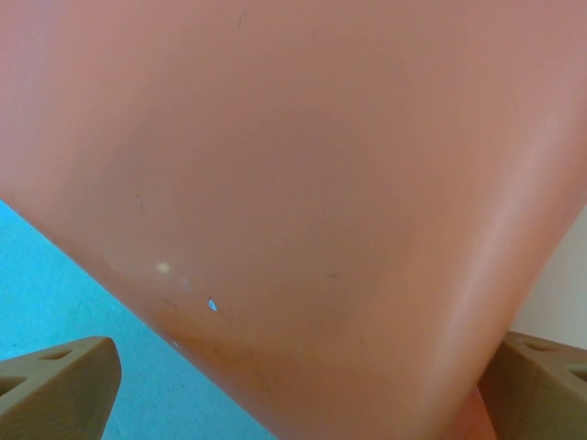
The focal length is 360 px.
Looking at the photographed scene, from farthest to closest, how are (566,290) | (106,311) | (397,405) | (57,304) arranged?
(57,304)
(106,311)
(566,290)
(397,405)

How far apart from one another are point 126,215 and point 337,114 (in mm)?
61

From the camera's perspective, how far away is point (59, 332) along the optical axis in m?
0.222

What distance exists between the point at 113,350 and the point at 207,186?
50 millimetres

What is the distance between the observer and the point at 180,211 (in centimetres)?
8.7

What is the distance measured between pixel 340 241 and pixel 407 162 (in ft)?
0.065

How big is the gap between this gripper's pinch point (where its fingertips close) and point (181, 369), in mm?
109

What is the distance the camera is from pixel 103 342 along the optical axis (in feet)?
0.288

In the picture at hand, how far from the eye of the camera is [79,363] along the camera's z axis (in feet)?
0.257

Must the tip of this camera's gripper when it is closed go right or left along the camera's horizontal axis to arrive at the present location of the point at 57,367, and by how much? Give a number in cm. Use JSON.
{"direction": "left", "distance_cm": 4.9}

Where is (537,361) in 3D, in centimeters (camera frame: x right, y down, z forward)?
(5.0, 2.9, 7.2)

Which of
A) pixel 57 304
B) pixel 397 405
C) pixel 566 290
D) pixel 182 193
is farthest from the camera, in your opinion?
pixel 57 304

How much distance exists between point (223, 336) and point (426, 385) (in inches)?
1.72

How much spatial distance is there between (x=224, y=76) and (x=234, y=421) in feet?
0.490

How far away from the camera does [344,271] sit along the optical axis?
71 millimetres

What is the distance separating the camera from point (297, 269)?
0.243 feet

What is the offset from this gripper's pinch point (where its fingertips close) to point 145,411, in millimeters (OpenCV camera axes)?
(-77, 68, 93)

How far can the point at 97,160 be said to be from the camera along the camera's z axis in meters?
0.100

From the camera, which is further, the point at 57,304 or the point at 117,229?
the point at 57,304

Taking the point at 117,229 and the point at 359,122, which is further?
the point at 117,229

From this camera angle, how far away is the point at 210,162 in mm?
84

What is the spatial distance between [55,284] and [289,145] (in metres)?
0.220

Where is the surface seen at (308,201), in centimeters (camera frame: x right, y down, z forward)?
(0.4, -0.3, 7.4)

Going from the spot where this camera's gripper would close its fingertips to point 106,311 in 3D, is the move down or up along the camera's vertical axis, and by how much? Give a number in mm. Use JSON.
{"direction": "down", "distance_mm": 20}

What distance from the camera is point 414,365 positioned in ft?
0.218

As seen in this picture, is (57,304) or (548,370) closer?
(548,370)

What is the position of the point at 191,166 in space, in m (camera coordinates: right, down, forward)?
(-0.024, -0.012, 0.086)
